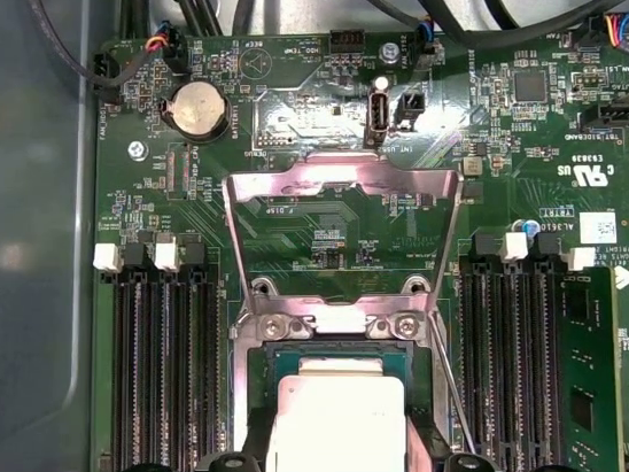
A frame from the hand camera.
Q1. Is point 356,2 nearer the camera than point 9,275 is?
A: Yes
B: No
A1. B: No

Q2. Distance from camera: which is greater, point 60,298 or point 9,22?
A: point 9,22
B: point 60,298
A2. B: point 60,298

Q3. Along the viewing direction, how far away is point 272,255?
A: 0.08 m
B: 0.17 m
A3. B: 0.17 m

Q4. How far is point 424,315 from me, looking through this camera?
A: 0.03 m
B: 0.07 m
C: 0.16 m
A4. C: 0.16 m

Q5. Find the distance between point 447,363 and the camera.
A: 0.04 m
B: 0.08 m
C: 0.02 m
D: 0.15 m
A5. D: 0.15 m

